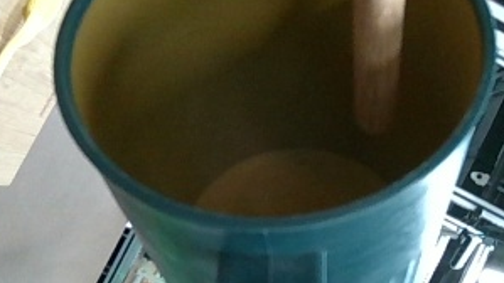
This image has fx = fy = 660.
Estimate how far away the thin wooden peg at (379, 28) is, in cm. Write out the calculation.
True span ≈ 1.0 cm
Endpoints: (353, 26), (402, 30)
Apparent span = sqrt((402 - 353)^2 + (30 - 26)^2) = 49 px
Depth = focal length * true span / apparent span = 660 * 1.0 / 49 = 13.5 cm
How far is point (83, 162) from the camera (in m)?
1.021
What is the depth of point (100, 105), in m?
0.126
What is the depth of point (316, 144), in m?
0.190
